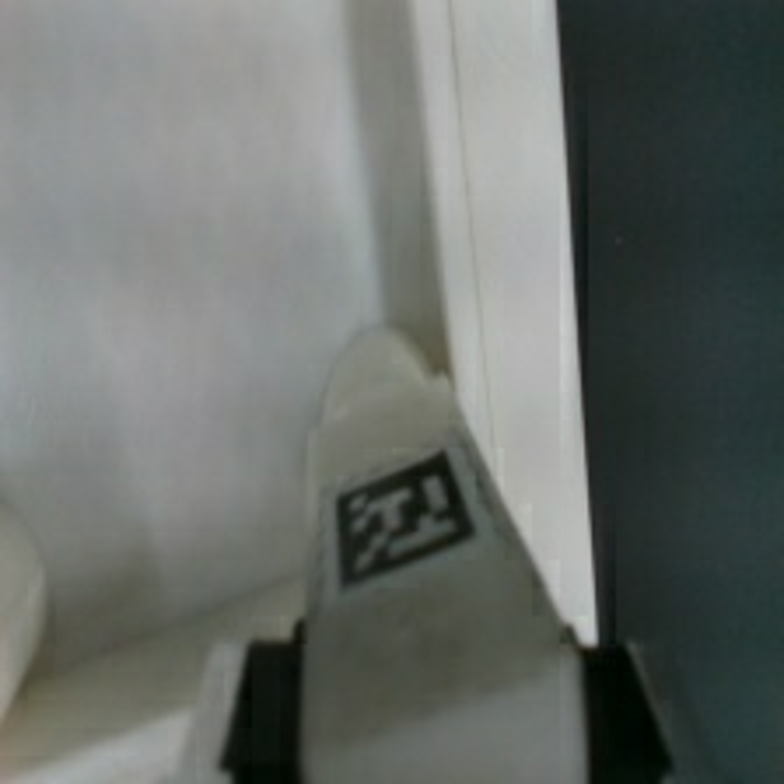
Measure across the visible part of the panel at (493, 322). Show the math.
True size ≈ 2.8 cm
Edge pixels: (449, 327), (574, 314)
Size in pixels = √((574 − 449)² + (327 − 314)²) = 126 px
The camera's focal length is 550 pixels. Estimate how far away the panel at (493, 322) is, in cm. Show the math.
Depth = focal length × true size / size in pixels = 550 × 2.8 / 126 = 12.2 cm
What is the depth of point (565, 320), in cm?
12.5
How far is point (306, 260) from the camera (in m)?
0.14
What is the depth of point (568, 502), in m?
0.13
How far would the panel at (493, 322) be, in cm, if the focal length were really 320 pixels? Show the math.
Depth = focal length × true size / size in pixels = 320 × 2.8 / 126 = 7.1 cm
